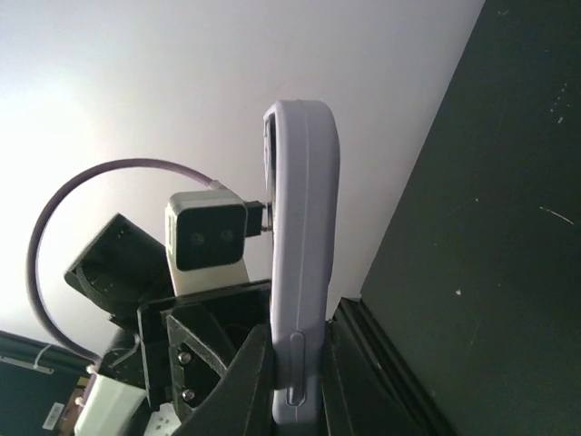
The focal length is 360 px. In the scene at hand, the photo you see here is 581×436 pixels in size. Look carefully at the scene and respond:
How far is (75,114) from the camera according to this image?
0.591m

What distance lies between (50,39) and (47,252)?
36.0 cm

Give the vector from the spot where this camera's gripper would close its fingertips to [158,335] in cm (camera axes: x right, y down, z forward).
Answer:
(-8.0, 3.7, 11.7)

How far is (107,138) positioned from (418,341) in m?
0.576

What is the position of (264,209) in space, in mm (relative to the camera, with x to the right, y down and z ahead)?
(-14, -6, 227)

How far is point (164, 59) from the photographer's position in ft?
1.910

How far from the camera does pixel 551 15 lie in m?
0.410

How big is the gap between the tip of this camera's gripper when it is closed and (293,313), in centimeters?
2.3

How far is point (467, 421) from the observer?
328 millimetres

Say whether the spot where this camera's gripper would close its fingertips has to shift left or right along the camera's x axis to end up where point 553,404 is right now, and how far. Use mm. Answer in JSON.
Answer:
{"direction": "right", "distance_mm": 193}

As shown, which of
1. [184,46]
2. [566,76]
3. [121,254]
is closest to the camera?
[121,254]

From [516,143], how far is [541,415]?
0.272 m

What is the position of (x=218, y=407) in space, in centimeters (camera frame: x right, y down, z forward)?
(-1.1, 3.0, 5.6)

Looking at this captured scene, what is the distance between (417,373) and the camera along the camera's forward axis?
0.422 meters

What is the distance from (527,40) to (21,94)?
752 millimetres

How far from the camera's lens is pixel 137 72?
1.910ft

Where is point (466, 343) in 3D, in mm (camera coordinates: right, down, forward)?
(184, 128, 362)

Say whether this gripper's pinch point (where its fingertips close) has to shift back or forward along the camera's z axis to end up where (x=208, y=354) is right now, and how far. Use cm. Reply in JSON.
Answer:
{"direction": "forward", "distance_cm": 7.1}

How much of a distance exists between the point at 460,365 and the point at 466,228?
159mm

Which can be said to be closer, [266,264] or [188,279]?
[188,279]

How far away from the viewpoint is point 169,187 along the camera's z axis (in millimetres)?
622

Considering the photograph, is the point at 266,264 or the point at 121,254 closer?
the point at 121,254

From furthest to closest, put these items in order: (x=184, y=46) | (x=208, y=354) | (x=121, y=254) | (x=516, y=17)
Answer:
(x=184, y=46) → (x=516, y=17) → (x=121, y=254) → (x=208, y=354)

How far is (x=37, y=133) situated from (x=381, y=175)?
0.616 m

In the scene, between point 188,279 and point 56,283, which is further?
point 56,283

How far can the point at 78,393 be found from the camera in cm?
81.6

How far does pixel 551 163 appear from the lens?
1.101 ft
